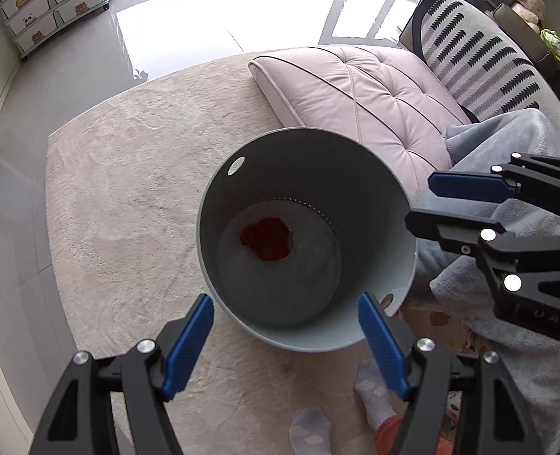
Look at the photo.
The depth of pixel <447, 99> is 24 inches.
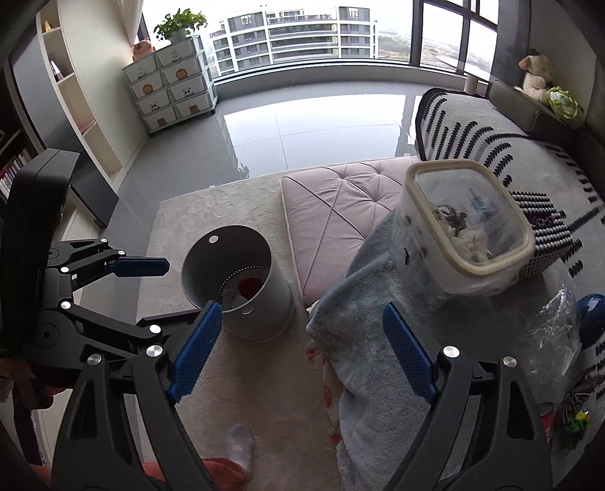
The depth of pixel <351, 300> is 14 inches.
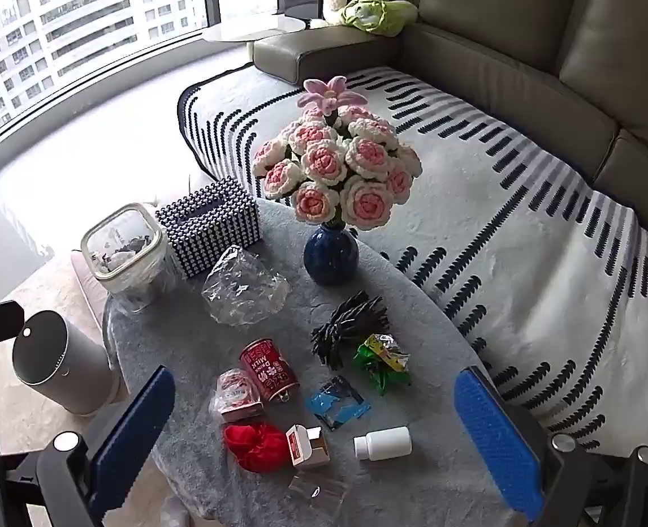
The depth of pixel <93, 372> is 30 inches.
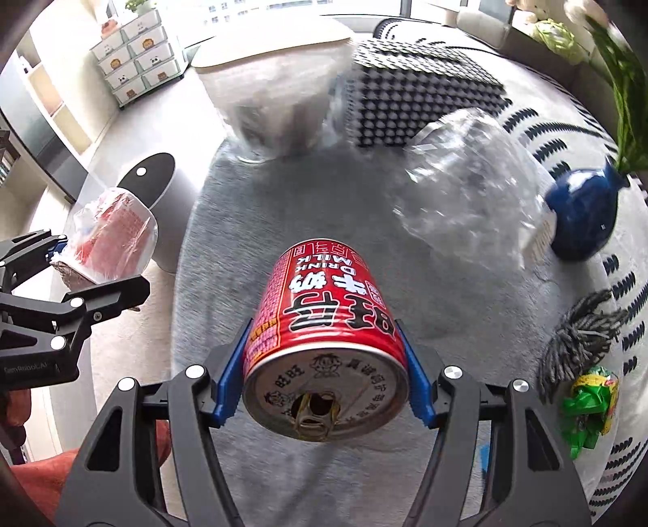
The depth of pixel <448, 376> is 3 inches.
